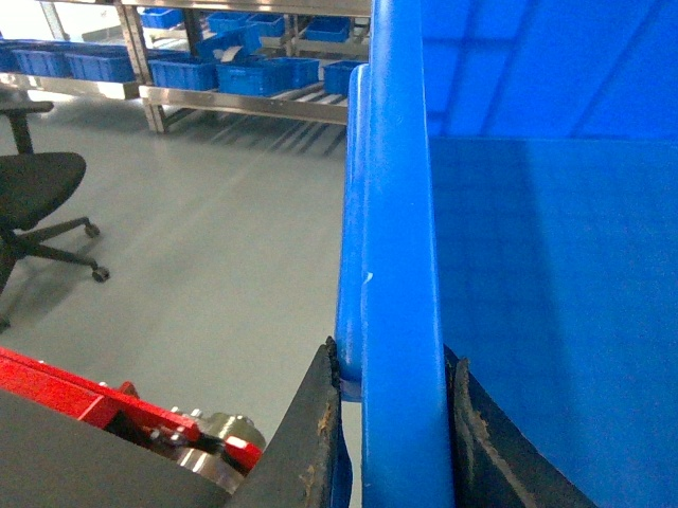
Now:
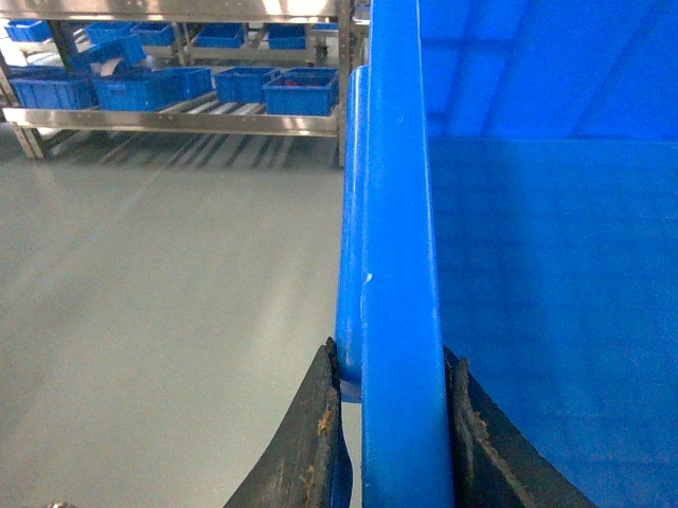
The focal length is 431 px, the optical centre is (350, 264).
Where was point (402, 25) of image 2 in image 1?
moved
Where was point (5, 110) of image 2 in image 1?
[140, 87]
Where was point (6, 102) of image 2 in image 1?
[142, 80]
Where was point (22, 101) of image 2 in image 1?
[155, 80]
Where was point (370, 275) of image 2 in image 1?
moved
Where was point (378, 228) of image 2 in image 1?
moved
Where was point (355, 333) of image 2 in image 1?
on the gripper
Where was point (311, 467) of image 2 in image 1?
on the gripper
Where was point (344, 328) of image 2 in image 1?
on the gripper
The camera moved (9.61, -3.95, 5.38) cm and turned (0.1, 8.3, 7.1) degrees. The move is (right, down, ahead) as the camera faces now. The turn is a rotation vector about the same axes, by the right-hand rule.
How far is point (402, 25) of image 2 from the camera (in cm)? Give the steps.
Same point in image 1: it moved, so can't triangulate
Estimated depth ≈ 12.7 cm
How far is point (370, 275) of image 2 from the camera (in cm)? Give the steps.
Same point in image 1: it moved, so can't triangulate
Estimated depth ≈ 8.8 cm
